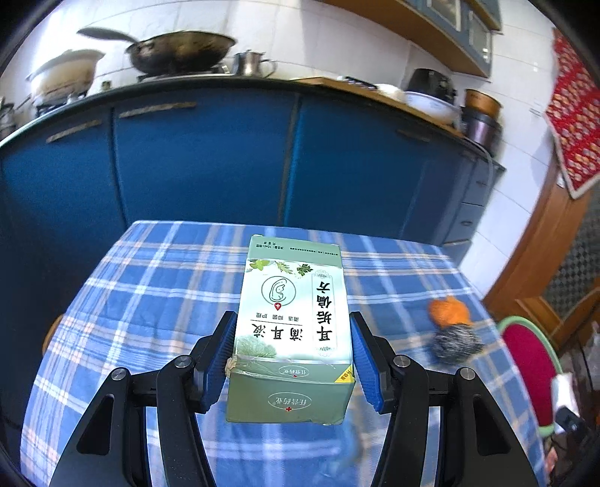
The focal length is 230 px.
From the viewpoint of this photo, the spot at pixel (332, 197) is 23.2 inches away.
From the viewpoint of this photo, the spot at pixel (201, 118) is 14.3 inches away.
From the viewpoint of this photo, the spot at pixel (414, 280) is 11.7 inches away.
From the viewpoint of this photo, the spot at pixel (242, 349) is 3.6 inches away.
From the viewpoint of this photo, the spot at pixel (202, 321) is 8.2 inches away.
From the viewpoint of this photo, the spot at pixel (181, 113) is 13.4 inches away.
